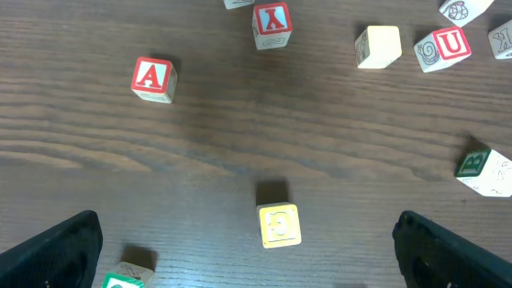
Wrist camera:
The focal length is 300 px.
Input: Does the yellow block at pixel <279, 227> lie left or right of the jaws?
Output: right
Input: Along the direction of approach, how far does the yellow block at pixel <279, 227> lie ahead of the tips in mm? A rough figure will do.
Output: approx. 101 millimeters
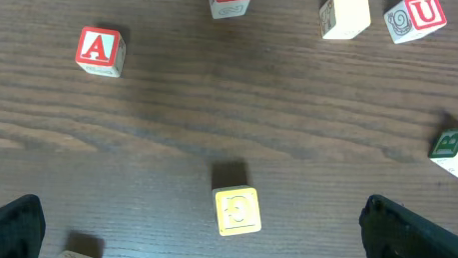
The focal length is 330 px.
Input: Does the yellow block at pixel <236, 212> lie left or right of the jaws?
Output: right
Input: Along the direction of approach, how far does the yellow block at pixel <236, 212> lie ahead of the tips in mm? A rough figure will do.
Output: approx. 101 millimeters
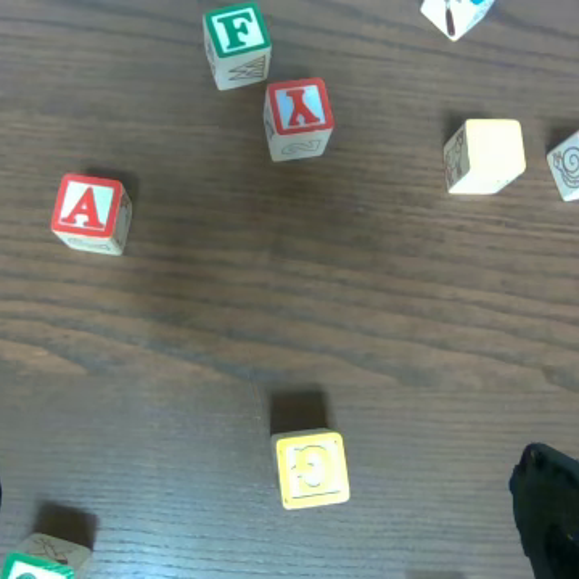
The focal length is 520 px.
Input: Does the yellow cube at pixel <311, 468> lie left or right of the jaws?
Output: right
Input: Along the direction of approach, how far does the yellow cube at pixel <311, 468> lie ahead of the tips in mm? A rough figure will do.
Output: approx. 102 millimeters
